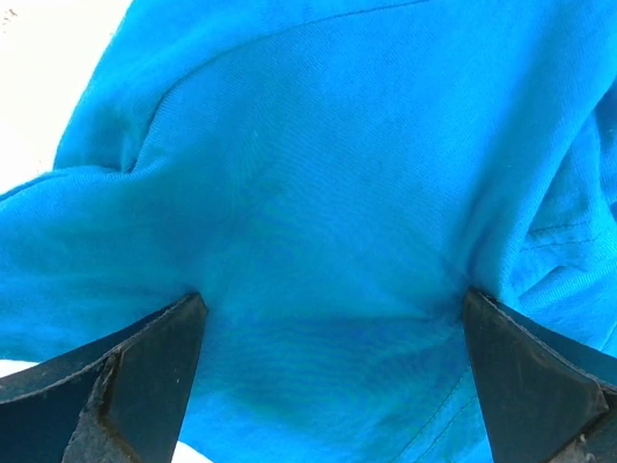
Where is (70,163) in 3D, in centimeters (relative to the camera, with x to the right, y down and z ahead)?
(-6.7, -1.9, 13.2)

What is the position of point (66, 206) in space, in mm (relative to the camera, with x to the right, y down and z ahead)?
(-66, -7, 127)

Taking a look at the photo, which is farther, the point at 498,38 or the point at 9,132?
the point at 9,132

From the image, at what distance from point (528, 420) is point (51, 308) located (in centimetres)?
13.3

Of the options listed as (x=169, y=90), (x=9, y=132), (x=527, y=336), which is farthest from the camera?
(x=9, y=132)

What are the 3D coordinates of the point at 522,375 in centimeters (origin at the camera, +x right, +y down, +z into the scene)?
(4.8, 3.3, 9.8)

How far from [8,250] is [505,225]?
13.9 cm

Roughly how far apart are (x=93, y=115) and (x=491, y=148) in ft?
0.359

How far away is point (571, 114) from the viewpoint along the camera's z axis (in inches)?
4.59

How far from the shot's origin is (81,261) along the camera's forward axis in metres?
0.132

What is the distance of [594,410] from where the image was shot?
70 millimetres

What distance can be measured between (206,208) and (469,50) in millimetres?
83

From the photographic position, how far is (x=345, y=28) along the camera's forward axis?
4.58 inches

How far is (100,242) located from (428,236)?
0.094 m

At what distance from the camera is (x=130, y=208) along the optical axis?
12.8cm

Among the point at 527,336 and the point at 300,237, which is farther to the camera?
the point at 300,237

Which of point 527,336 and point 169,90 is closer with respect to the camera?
point 527,336

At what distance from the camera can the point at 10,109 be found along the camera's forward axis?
14.4 cm

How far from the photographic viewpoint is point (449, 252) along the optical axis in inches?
5.29

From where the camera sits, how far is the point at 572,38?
11.3 cm

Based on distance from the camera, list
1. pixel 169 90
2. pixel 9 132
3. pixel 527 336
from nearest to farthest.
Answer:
pixel 527 336 → pixel 169 90 → pixel 9 132

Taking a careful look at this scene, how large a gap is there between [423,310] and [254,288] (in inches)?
2.12

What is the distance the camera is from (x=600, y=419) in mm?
68
